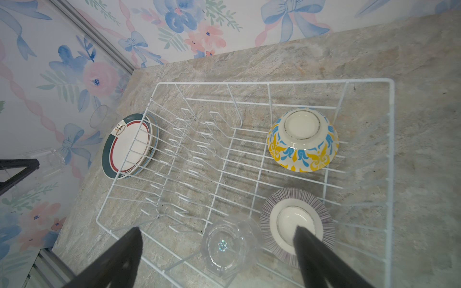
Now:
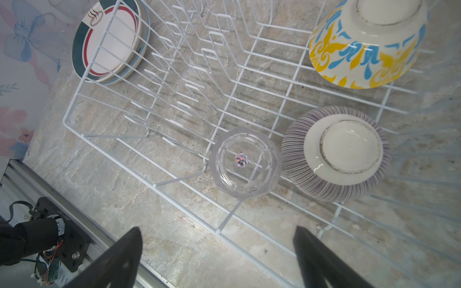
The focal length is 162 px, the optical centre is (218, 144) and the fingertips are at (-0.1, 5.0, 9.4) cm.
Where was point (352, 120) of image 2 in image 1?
[294, 205]
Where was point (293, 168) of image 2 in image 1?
[268, 242]
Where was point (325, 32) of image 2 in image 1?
[273, 138]
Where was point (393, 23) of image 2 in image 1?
[306, 138]
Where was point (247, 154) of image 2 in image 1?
[226, 240]
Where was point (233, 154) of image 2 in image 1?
[217, 241]
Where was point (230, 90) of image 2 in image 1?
[218, 177]
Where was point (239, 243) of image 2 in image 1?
out of view
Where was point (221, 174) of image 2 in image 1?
[210, 257]
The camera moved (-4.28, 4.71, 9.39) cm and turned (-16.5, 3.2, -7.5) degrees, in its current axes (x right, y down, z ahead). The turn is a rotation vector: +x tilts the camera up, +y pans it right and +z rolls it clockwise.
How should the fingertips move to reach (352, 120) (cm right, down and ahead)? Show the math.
Same point in image 1: (294, 205)
Lens distortion: small
With the camera's turn undone = (294, 205) rotated by (16.5, -3.2, 7.5) degrees = (274, 163)
Parallax in x = 274 - 352 = -78 px
Pixels from centre = 274 - 218 = 56 px
Depth = (focal length * move right - pixels from centre * move ahead) / parallax = (162 * (-4.28) - 56 * 9.39) / (-78) = (-693.36 - 525.84) / (-78) = -1219.2 / (-78) = 15.6 cm
Right of the camera = (x - centre x) * depth / focal length = (352 - 218) * 15.6 / 162 = 12.9 cm
Down from the camera = (y - centre y) * depth / focal length = (120 - 144) * 15.6 / 162 = -2.3 cm
Offset = (right, down, depth) - fingertips = (12.9, -2.3, 15.6) - (-0.1, 5.0, 9.4) = (13.0, -7.3, 6.2) cm
Between the fingers? no
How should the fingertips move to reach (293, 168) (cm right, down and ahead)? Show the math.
Same point in image 1: (268, 242)
Lens distortion: small
With the camera's turn undone = (268, 242) rotated by (16.5, -3.2, 7.5) degrees = (244, 190)
Parallax in x = 244 - 293 = -49 px
Pixels from centre = 244 - 218 = 26 px
Depth = (focal length * move right - pixels from centre * move ahead) / parallax = (162 * (-4.28) - 26 * 9.39) / (-49) = (-693.36 - 244.14) / (-49) = -937.5 / (-49) = 19.1 cm
Right of the camera ~ 9.0 cm
Down from the camera ~ 2.7 cm
Offset = (right, down, depth) - fingertips = (9.0, 2.7, 19.1) - (-0.1, 5.0, 9.4) = (9.1, -2.3, 9.7) cm
Between the fingers? no
